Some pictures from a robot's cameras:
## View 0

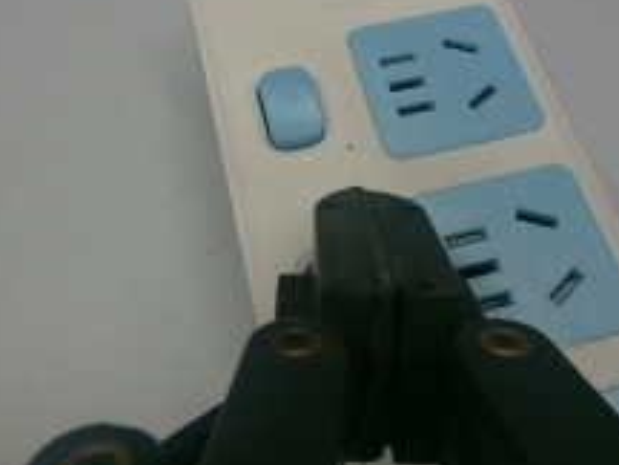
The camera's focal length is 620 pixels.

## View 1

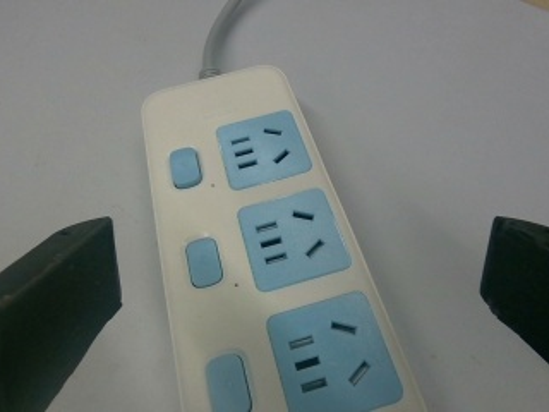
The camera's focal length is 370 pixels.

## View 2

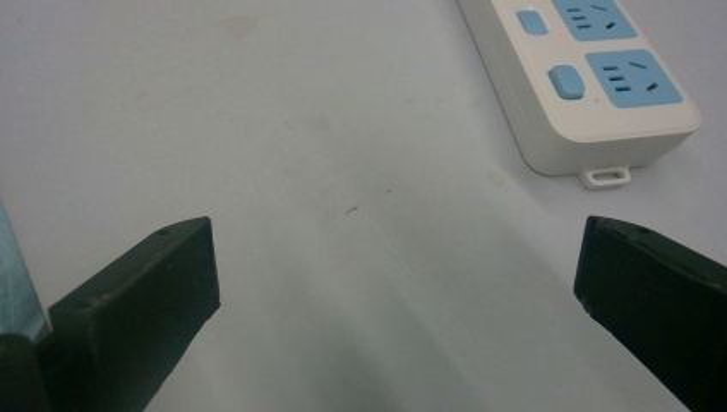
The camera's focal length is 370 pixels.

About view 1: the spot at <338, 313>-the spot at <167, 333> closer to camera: The spot at <338, 313>.
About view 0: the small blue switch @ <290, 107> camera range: 12.5 cm.
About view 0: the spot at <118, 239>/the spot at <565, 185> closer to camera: The spot at <565, 185>.
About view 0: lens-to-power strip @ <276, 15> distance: 13.7 cm.
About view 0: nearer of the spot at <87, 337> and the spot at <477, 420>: The spot at <477, 420>.
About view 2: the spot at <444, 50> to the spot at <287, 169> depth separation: 4.2 cm.
